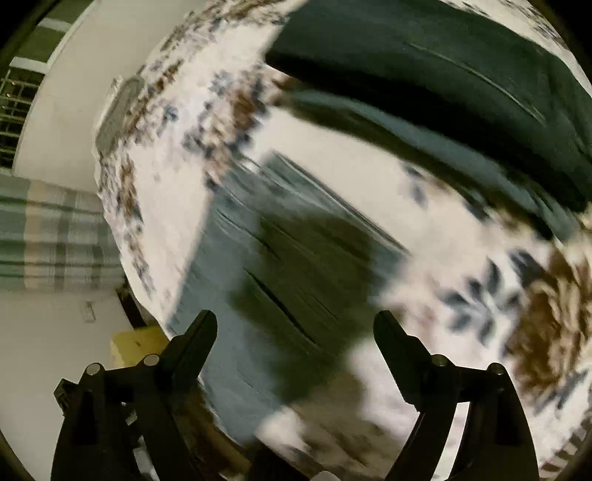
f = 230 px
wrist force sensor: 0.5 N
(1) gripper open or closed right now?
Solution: open, fingers apart
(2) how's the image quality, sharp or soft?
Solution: It's a bit soft and blurry, especially on the floral fabric.
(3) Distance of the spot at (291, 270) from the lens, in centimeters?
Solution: 24.1
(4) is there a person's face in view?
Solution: No, there's no face in the shot.
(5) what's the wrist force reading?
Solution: 0.5 N
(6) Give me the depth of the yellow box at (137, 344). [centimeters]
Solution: 80.4
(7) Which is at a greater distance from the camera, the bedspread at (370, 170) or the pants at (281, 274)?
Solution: pants
